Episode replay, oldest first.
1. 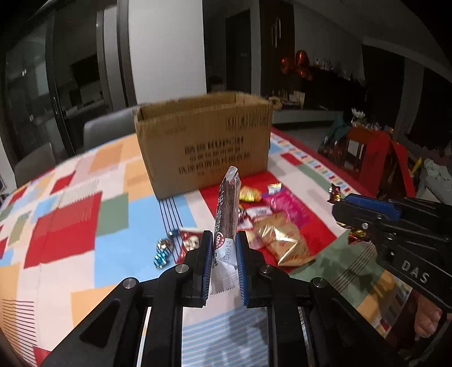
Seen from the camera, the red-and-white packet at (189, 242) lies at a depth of 22 centimetres.
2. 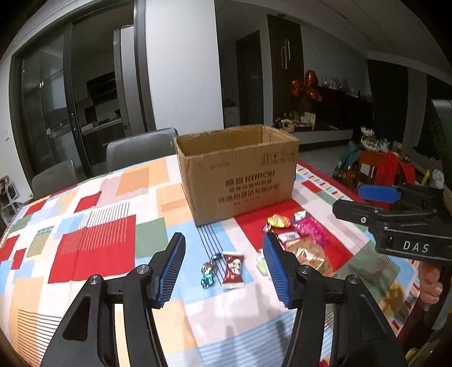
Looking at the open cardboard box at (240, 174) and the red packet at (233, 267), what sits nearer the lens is the red packet.
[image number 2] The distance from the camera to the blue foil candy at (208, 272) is 24 centimetres.
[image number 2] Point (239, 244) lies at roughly 30 centimetres from the camera.
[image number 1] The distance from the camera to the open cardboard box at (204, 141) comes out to 26 centimetres.
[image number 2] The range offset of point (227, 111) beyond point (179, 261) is 324 centimetres.
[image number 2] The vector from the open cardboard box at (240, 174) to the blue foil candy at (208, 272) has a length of 17 centimetres.
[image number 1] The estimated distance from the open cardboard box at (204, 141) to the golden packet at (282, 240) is 18 centimetres.
